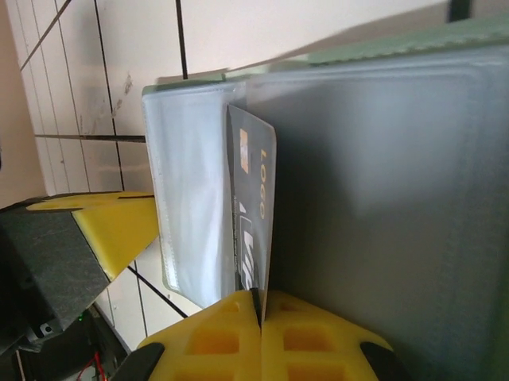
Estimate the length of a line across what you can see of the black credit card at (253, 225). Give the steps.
Real span ≈ 5.0 cm
Edges: (251, 114), (255, 291)
Span in the image = sqrt((255 - 251)^2 + (291 - 114)^2) = 177 px
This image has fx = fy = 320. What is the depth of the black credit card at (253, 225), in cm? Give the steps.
Depth = focal length * real span / span in the image = 320 * 5.0 / 177 = 9.0 cm
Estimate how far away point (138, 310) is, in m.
0.248
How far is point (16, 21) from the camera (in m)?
0.424
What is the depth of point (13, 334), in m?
0.144
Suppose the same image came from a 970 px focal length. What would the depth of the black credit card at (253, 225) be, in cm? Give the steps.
Depth = focal length * real span / span in the image = 970 * 5.0 / 177 = 27.4 cm
